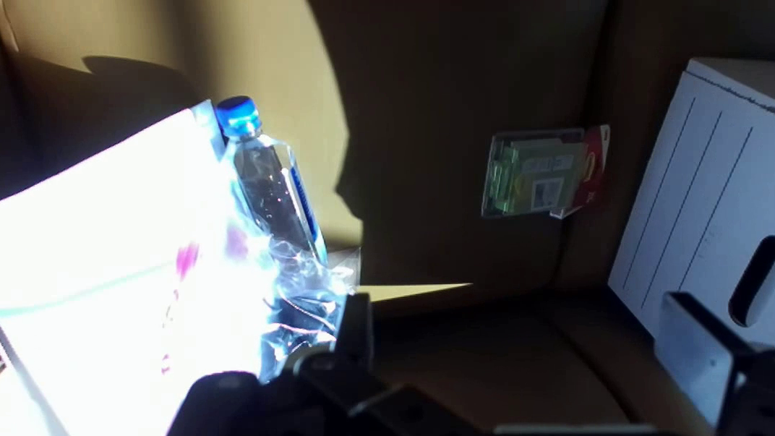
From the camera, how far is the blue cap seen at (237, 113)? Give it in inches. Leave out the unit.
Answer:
16.0
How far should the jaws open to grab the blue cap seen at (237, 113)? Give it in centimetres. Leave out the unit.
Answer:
3.0
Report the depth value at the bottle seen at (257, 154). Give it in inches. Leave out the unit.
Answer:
16.7
